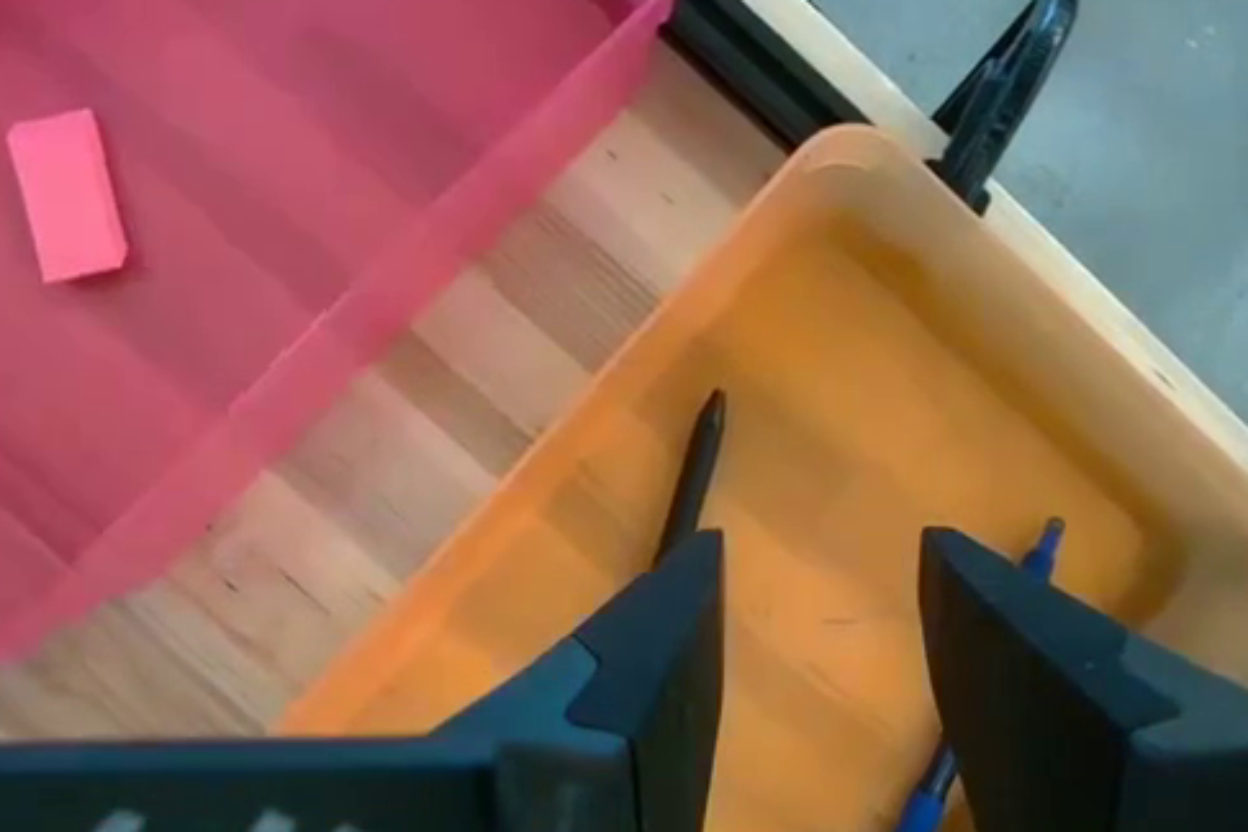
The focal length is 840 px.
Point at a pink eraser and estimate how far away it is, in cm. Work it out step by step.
Location: (55, 145)
Edges: (48, 118), (88, 272)
Size in the image = sqrt((88 - 48)**2 + (272 - 118)**2) = 159 px
Actual size ~ 4.8 cm
Distance from the camera = focal length * actual size / size in the image = 840 * 4.8 / 159 = 25.4 cm
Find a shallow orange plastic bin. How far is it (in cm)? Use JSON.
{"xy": [938, 404], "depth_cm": 28.3}
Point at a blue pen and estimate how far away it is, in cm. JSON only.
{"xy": [923, 812], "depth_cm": 26.9}
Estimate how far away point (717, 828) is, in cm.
27.1
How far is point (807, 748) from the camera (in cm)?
27.5
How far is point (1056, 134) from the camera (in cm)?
122.0
